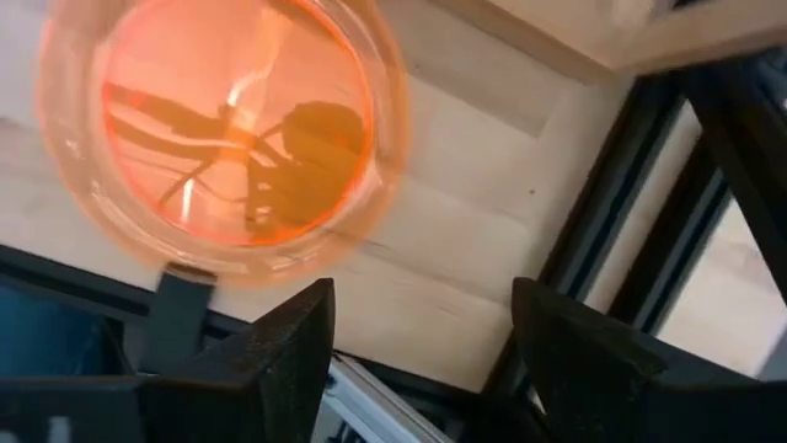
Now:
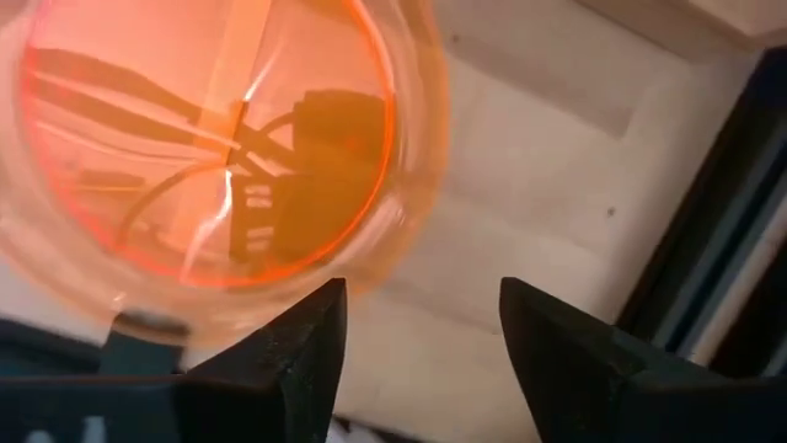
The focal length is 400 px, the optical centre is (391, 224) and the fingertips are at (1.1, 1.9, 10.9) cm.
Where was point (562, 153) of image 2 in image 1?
[496, 150]
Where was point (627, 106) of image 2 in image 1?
[543, 116]
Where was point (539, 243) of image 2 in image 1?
[482, 216]
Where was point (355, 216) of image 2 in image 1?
[340, 195]
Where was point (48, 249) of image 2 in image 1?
[125, 218]
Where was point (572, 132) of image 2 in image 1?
[503, 135]
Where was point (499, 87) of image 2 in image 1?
[449, 101]
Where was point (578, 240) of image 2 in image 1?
[510, 214]
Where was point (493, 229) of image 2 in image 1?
[448, 206]
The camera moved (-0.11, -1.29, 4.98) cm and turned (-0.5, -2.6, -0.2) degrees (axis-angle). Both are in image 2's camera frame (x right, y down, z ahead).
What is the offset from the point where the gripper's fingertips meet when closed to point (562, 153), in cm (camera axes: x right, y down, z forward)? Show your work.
Same point in image 1: (496, 150)
Lens distortion: small
Corrected for the turn = (496, 150) rotated by (0.5, 2.6, 0.2) degrees = (516, 146)
Disparity in x = 516 − 562 = -46 px
Pixels from centre = 516 − 391 = 125 px
Depth = (focal length × move right − pixels from centre × move ahead) ÷ disparity = (400 × (-0.11) − 125 × 4.98) ÷ (-46) = (-44 − 622.5) ÷ (-46) = -666.5 ÷ (-46) = 14.5 cm
Right of the camera = (x − centre x) × depth ÷ focal length = (562 − 391) × 14.5 ÷ 400 = 6.2 cm
Down from the camera = (y − centre y) × depth ÷ focal length = (153 − 224) × 14.5 ÷ 400 = -2.6 cm
From the fingertips = (right, down, depth) − fingertips = (6.2, -2.6, 14.5) − (1.1, 1.9, 10.9) = (5.1, -4.5, 3.6) cm
Is that point where the fingertips would close? no
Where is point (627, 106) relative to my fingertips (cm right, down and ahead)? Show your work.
Same point in image 1: (543, 116)
Lens distortion: small
Corrected for the turn = (543, 116) rotated by (0.5, 2.6, 0.2) degrees = (565, 111)
Disparity in x = 565 − 627 = -62 px
Pixels from centre = 565 − 391 = 174 px
Depth = (focal length × move right − pixels from centre × move ahead) ÷ disparity = (400 × (-0.11) − 174 × 4.98) ÷ (-62) = (-44 − 866.52) ÷ (-62) = -910.52 ÷ (-62) = 14.7 cm
Right of the camera = (x − centre x) × depth ÷ focal length = (627 − 391) × 14.7 ÷ 400 = 8.7 cm
Down from the camera = (y − centre y) × depth ÷ focal length = (106 − 224) × 14.7 ÷ 400 = -4.3 cm
From the fingertips = (right, down, depth) − fingertips = (8.7, -4.3, 14.7) − (1.1, 1.9, 10.9) = (7.6, -6.2, 3.8) cm
Is that point where the fingertips would close? no
